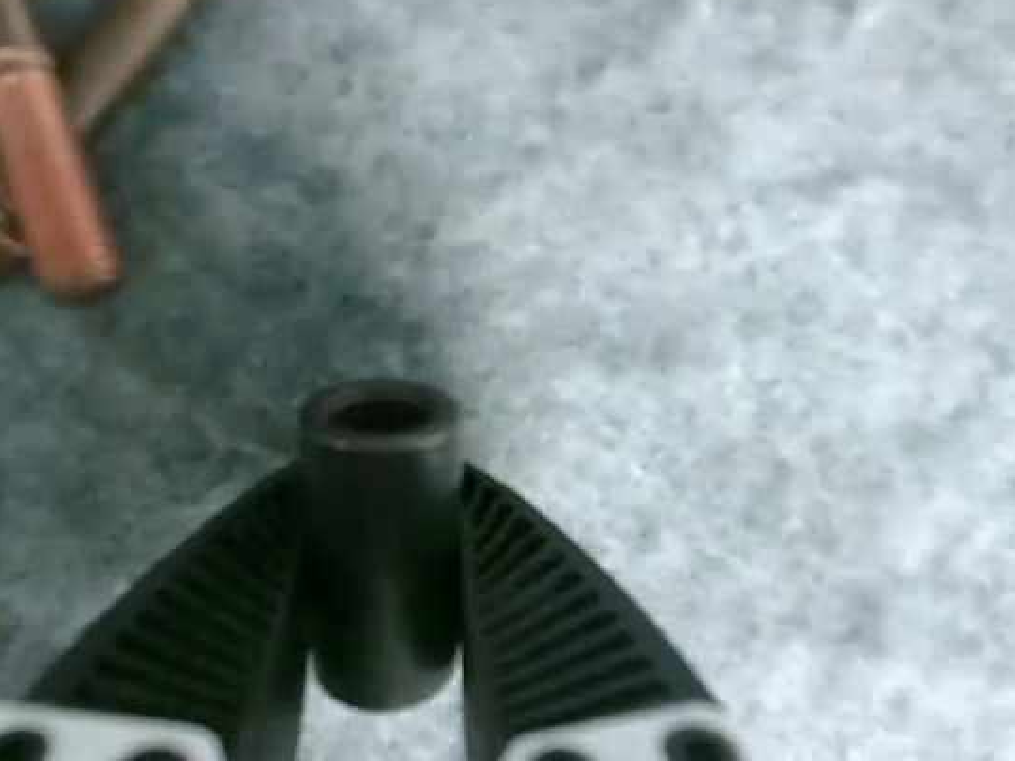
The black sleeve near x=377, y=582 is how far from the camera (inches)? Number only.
3.9

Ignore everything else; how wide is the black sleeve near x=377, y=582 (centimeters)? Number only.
1.8

